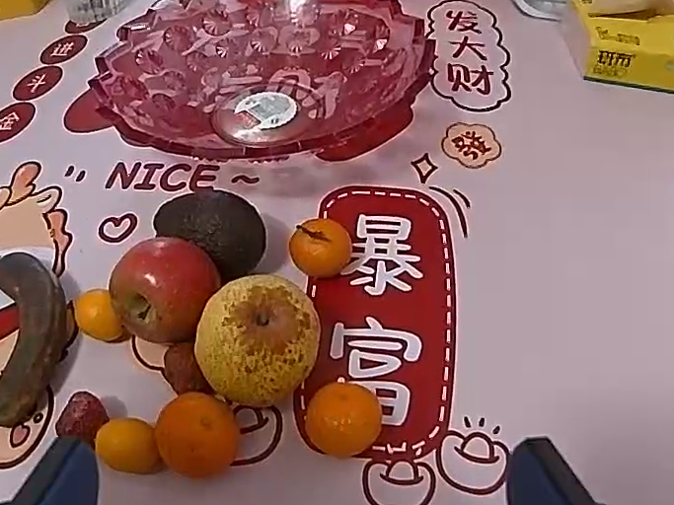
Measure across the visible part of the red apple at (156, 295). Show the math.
Physical size ≈ 6.2 cm
Opposite edges: (136, 336), (185, 240)
Size in pixels = sqrt((185 - 136)^2 + (336 - 240)^2) = 108 px
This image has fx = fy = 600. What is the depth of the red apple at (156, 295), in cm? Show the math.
Depth = focal length * physical size / size in pixels = 600 * 6.2 / 108 = 34.4 cm
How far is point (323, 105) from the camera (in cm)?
50.5
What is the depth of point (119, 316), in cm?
34.1
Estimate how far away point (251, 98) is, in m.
0.516
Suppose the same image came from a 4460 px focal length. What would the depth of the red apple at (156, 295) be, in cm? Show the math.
Depth = focal length * physical size / size in pixels = 4460 * 6.2 / 108 = 256.0 cm
